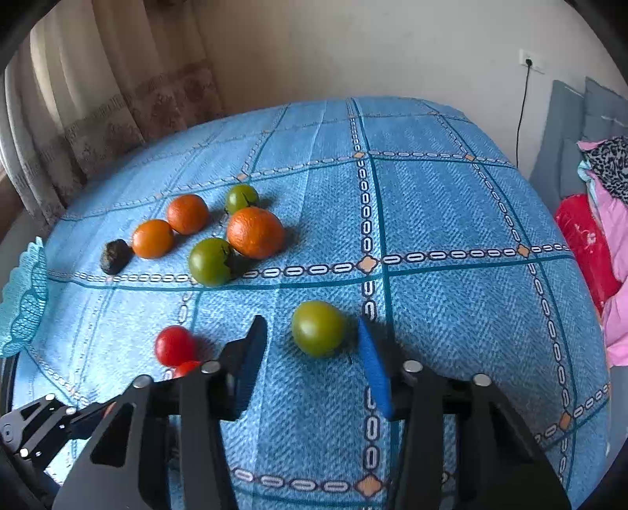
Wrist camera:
ok so the green tomato at pixel (x=319, y=325) and the dark wrinkled fruit at pixel (x=116, y=255), which one is further away from the camera in this shot
Reply in plain English. Answer: The dark wrinkled fruit, it's more distant.
gripper aperture needed for the round orange citrus fruit at pixel (x=256, y=232)? Reply in plain English. Answer: roughly 4.0 centimeters
How wide is the green tomato at pixel (x=319, y=325), so I know how far to open the claw? Reply in plain English. Answer: Close to 2.6 centimeters.
